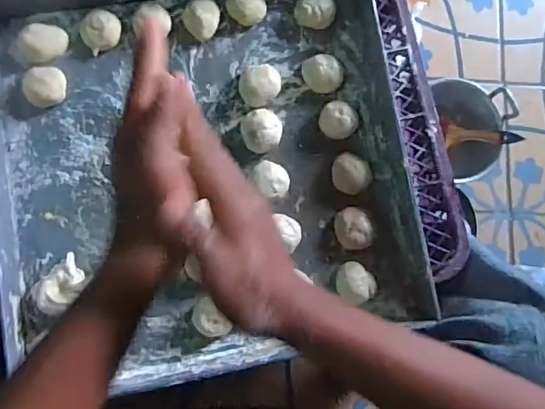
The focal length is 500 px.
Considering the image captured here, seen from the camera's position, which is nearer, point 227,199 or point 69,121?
point 227,199

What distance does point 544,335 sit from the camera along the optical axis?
40.1 centimetres

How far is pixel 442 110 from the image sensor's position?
861mm

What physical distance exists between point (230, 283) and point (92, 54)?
409 millimetres

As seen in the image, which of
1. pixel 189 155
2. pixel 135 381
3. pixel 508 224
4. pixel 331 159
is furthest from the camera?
pixel 508 224

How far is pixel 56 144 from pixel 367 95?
0.378 meters

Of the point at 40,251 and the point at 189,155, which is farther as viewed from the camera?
the point at 40,251

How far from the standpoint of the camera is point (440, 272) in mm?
626

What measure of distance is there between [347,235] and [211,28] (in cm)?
29.9

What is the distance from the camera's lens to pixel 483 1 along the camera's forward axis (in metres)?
0.943

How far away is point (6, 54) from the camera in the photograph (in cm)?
56.4

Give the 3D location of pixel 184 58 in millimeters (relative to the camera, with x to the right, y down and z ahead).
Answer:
(-109, -179, 598)

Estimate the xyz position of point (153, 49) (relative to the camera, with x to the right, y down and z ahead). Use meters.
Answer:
(-0.144, -0.188, 0.589)

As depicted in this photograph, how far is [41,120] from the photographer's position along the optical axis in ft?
1.887

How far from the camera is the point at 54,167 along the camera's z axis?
22.68 inches

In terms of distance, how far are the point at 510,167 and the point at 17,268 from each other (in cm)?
82.7

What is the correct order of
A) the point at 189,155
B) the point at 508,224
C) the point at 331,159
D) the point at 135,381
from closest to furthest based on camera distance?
the point at 189,155 → the point at 135,381 → the point at 331,159 → the point at 508,224

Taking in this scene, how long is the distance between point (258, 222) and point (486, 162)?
65.1 cm

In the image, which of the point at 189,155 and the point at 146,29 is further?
the point at 146,29

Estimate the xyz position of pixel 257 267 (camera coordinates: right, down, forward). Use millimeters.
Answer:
(-9, 38, 307)

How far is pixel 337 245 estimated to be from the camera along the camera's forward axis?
60.2 centimetres

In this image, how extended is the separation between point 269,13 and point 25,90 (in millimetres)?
302

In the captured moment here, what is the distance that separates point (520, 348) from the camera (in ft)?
1.310
